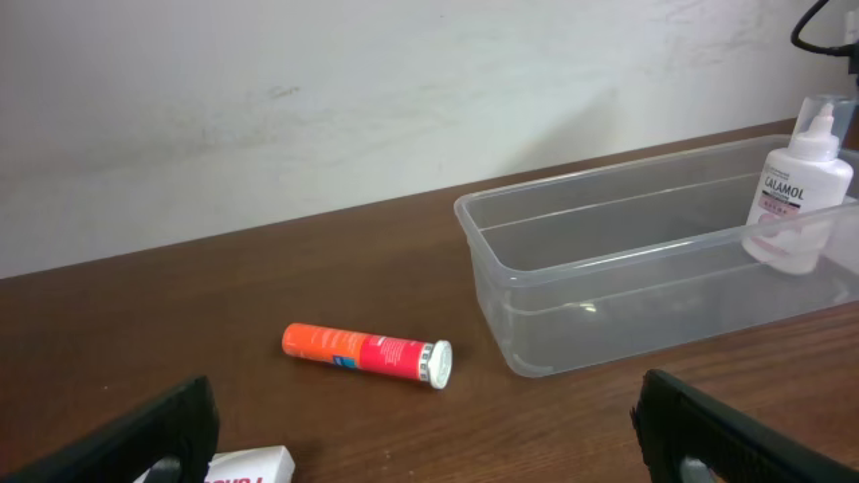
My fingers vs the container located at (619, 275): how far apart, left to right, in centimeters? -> Estimate: 11.7 centimeters right.
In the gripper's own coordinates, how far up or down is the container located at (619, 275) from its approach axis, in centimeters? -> The gripper should go 6.4 centimeters down.
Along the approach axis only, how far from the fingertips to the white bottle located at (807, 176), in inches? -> About 9.6 inches, forward only.
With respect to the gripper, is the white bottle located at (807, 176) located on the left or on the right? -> Right, as far as I can tell.
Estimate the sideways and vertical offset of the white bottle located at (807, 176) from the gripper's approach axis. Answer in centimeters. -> You'd move 28.4 centimeters right and 2.6 centimeters down.
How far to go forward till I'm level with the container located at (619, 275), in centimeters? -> Roughly 16.1 centimeters.
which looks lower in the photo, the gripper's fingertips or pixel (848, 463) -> In the photo, pixel (848, 463) appears lower than the gripper's fingertips.
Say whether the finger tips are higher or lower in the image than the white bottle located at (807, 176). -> The finger tips are lower in the image.
